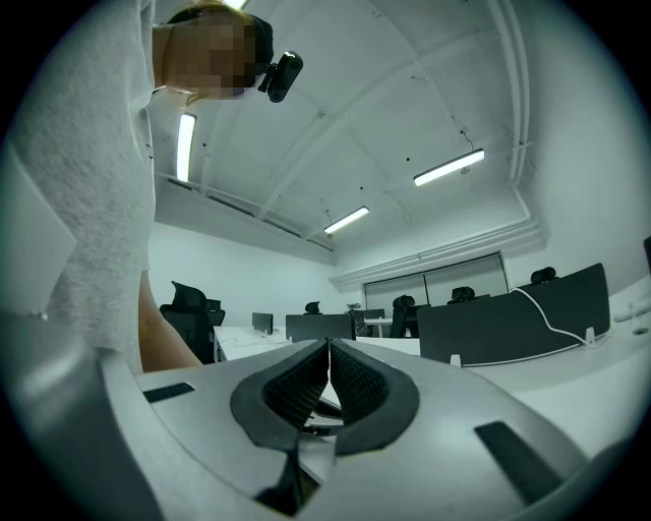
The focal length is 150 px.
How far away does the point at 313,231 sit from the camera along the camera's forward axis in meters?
4.18

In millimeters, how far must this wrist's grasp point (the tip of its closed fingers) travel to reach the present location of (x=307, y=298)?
4044

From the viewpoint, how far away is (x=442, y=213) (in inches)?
112.67

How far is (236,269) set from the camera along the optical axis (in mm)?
3026

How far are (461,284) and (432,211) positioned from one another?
1.75 meters

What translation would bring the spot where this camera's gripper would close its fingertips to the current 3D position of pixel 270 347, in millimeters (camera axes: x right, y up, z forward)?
(-409, -598, 898)

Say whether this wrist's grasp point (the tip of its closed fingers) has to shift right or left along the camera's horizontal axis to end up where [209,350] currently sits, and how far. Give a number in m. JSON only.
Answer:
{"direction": "left", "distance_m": 0.832}

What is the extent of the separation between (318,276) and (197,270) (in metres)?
3.05

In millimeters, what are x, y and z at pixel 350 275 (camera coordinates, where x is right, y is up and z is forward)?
(639, -433, 4073)

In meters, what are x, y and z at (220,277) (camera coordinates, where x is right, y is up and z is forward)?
(-2.162, -0.369, 2.753)

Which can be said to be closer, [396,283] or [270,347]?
[270,347]

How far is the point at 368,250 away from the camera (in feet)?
13.73

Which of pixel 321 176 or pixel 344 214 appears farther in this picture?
pixel 344 214

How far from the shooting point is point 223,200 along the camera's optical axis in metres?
3.21

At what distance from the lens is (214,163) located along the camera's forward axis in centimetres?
227.0

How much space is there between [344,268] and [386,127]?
370.0cm

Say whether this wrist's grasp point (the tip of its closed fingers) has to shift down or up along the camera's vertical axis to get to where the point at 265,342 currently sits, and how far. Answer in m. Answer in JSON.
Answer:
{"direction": "down", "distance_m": 0.670}

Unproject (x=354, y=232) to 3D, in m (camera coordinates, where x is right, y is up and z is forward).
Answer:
(0.833, 0.796, 4.506)

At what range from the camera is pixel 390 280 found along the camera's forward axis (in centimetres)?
385.9

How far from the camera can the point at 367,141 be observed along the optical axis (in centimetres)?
205.6

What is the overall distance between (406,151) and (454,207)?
1687 mm

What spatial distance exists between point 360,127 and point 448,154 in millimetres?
1639

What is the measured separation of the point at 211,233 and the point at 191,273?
942 mm

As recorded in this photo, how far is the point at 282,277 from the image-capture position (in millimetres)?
3701

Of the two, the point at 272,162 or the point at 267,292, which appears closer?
the point at 272,162

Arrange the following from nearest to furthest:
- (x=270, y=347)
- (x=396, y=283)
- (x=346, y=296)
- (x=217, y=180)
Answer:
(x=270, y=347), (x=217, y=180), (x=396, y=283), (x=346, y=296)

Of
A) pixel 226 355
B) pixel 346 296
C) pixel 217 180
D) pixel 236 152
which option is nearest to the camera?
pixel 226 355
